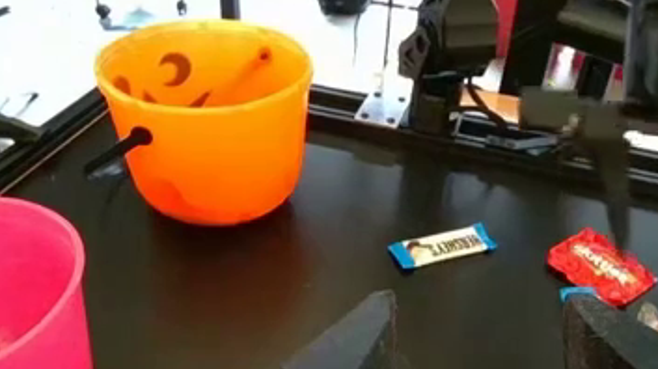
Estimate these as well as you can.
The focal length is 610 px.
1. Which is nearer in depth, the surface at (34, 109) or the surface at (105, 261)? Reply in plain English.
The surface at (105, 261) is in front.
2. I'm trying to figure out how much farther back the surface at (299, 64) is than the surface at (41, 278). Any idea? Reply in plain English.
I'd say 14.4 cm.
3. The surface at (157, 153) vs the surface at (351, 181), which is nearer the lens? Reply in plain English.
It's the surface at (157, 153).
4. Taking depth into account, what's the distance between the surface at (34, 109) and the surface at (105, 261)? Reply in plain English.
Straight line: 213.4 cm.
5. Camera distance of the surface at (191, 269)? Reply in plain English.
The surface at (191, 269) sits about 51.1 cm away.
